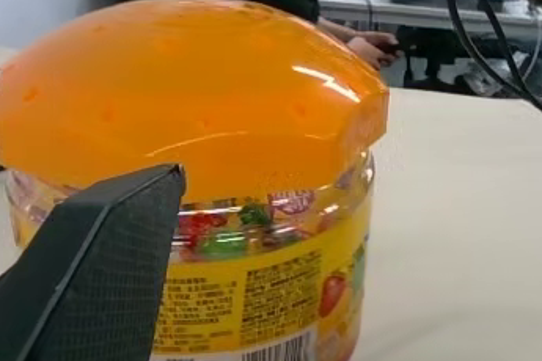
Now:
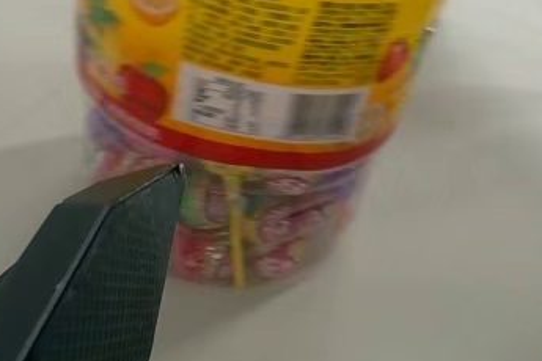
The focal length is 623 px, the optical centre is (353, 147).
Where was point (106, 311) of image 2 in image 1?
on the gripper
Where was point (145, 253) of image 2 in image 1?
on the gripper
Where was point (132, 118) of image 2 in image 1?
out of view
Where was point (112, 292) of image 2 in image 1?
on the gripper
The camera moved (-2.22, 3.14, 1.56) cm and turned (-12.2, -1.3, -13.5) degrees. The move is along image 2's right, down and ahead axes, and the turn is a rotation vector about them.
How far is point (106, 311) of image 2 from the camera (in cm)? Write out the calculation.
In image 1: it moves with the camera, so can't triangulate
Estimated depth: about 7.0 cm
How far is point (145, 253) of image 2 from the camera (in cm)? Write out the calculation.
In image 1: it moves with the camera, so can't triangulate
Estimated depth: about 8.2 cm
